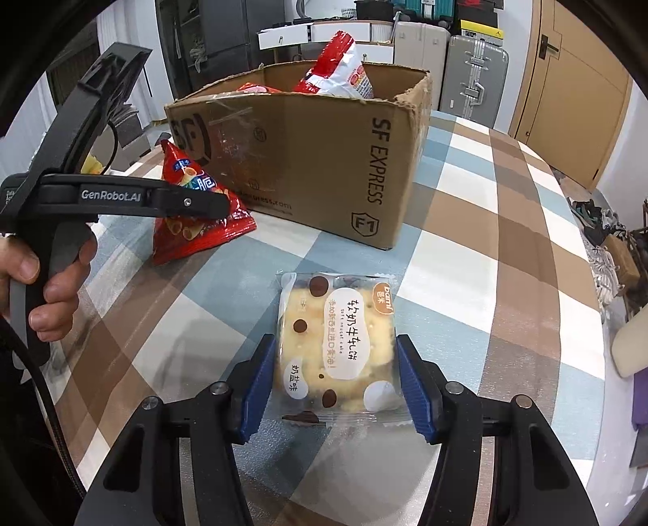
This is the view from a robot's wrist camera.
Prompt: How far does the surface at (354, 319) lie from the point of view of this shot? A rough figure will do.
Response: Somewhere near 5 inches.

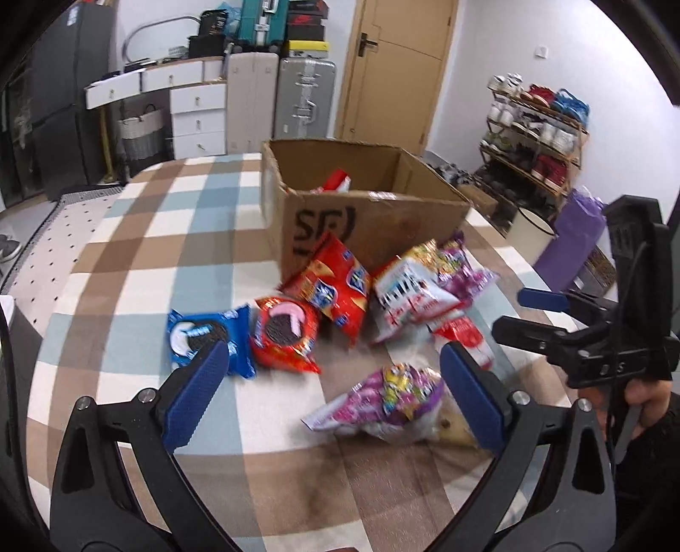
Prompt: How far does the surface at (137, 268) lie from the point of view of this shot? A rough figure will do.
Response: Somewhere near 10 inches.

